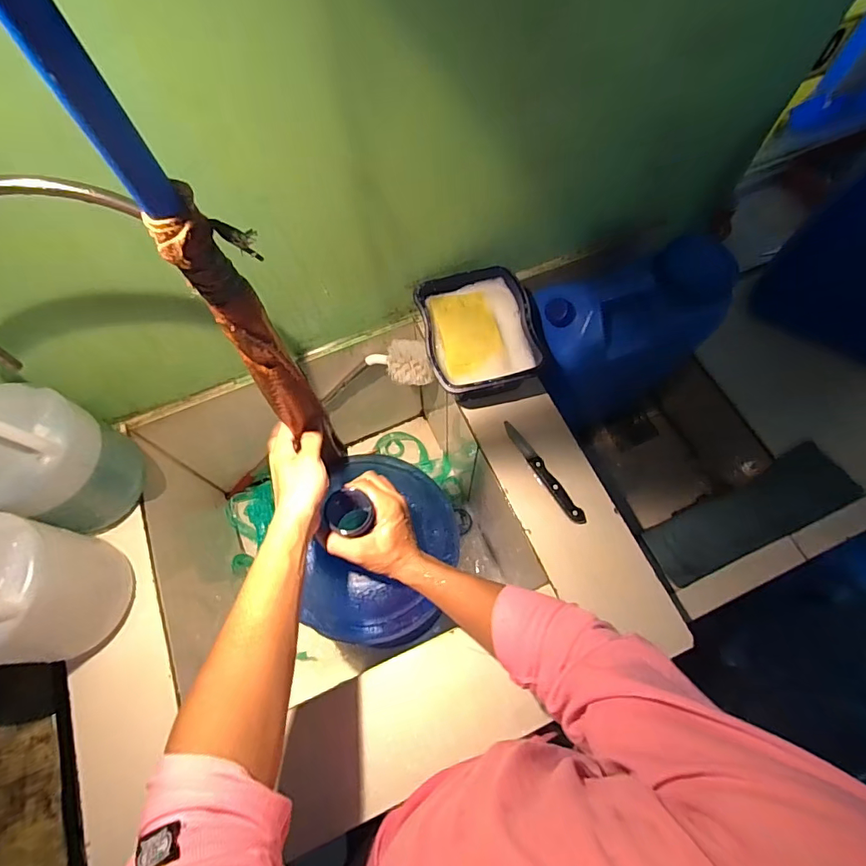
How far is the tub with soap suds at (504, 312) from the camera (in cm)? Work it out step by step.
Endpoints: (465, 272), (495, 388)
Physical size ≈ 18.5 cm
Apparent size = √((495 - 465)² + (388 - 272)²) = 120 px
Focal length ≈ 470 px
Depth = focal length × physical size / apparent size = 470 × 18.5 / 120 = 72.5 cm
